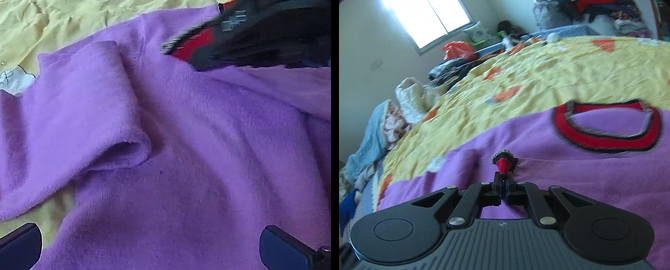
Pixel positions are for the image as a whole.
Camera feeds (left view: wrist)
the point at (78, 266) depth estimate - 17 cm.
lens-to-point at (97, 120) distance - 22 cm.
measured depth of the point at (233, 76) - 28 cm.
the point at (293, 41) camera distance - 15 cm.
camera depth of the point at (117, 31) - 34 cm.
